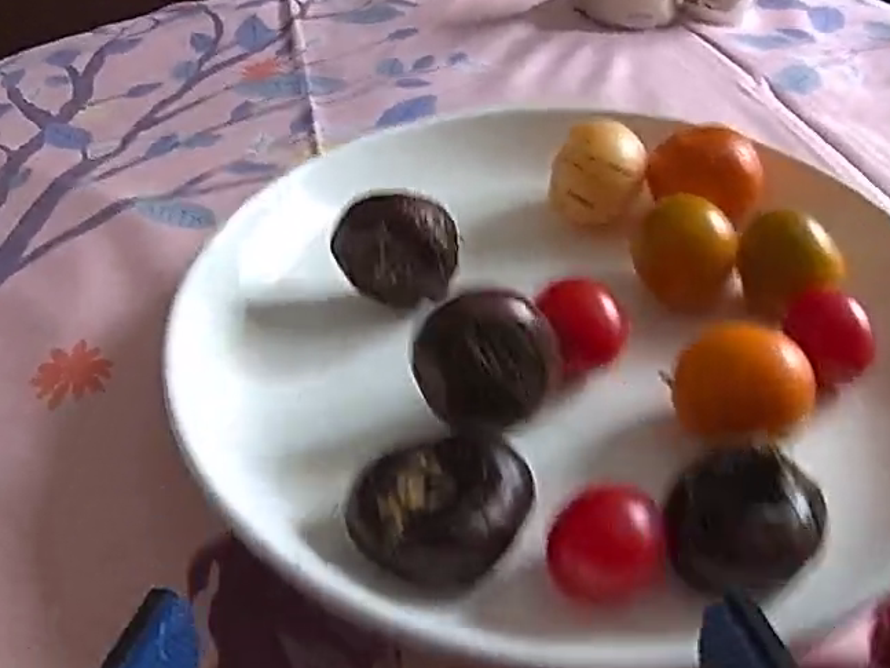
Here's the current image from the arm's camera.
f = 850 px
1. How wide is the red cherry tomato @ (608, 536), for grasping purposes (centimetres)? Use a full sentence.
In reality, the red cherry tomato @ (608, 536) is 2.8 cm wide.
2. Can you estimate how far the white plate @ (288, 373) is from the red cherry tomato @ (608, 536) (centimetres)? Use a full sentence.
The Euclidean distance from the red cherry tomato @ (608, 536) to the white plate @ (288, 373) measures 12.1 cm.
